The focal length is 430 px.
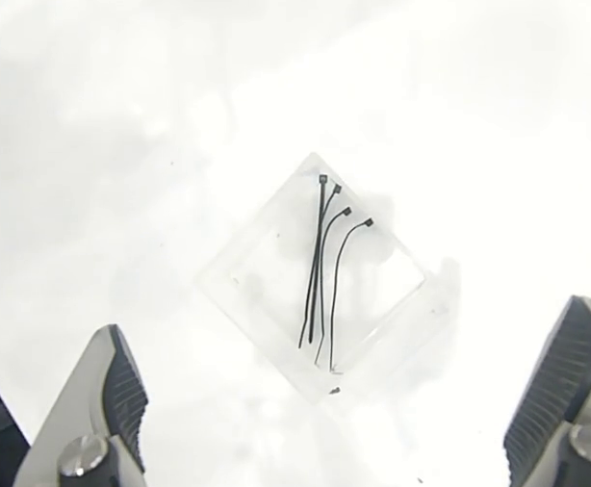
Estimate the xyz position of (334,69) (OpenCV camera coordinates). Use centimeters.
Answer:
(2.3, -9.6, 25.6)

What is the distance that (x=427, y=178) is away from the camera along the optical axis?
24.2 centimetres

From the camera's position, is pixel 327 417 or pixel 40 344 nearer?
pixel 327 417

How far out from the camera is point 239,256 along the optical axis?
10.48 inches

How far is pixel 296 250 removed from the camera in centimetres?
25.8

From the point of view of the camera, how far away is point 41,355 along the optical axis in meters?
0.296

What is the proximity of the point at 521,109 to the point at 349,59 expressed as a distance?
3.86 inches

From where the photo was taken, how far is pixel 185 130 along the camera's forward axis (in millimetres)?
275

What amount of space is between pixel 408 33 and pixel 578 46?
0.088m

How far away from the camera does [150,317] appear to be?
27.9 centimetres

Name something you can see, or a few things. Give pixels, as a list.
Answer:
- small clear square tray (395,298)

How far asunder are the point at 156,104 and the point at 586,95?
0.793 feet

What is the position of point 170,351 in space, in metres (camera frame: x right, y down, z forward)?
(-0.079, 0.071, 0.275)

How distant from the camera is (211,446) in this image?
0.268m

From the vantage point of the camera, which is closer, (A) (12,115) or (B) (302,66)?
(B) (302,66)

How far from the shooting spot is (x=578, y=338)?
8.7 centimetres

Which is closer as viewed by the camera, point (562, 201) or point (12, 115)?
point (562, 201)

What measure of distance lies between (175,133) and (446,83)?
16.0 centimetres
